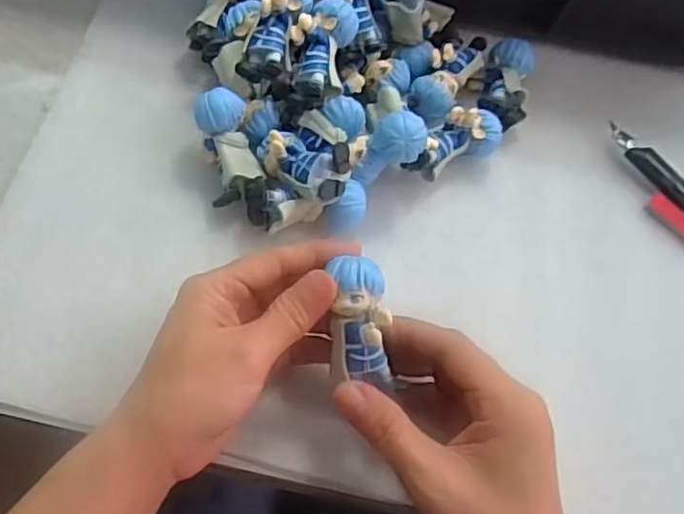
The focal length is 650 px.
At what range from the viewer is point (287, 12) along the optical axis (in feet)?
1.17

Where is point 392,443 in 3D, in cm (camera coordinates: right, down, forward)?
(1.8, 7.7, 28.1)

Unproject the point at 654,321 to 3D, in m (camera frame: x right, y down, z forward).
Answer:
(0.166, 0.034, 0.394)

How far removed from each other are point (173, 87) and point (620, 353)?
0.974 ft

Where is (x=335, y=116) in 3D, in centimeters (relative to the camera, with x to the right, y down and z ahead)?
(-0.6, -8.1, 37.8)

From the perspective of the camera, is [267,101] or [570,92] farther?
[570,92]

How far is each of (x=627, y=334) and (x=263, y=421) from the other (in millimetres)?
208

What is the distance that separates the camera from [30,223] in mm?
324

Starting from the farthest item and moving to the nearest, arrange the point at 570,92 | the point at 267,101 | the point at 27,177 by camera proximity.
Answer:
the point at 570,92, the point at 267,101, the point at 27,177

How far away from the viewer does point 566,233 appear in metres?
0.41

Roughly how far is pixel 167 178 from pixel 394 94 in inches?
5.54

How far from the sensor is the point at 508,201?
0.41 meters

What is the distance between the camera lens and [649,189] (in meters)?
0.43

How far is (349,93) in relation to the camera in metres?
0.39

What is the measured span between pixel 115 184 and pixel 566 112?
28.8cm

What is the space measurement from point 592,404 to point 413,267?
113 mm

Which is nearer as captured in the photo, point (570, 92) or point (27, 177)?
point (27, 177)

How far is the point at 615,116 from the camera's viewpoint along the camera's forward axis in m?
0.46

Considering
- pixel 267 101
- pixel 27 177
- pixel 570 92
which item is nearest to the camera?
pixel 27 177

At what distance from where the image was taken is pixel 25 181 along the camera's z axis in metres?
0.33

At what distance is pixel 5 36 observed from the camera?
0.39 meters

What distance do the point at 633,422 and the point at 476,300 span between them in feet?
0.32
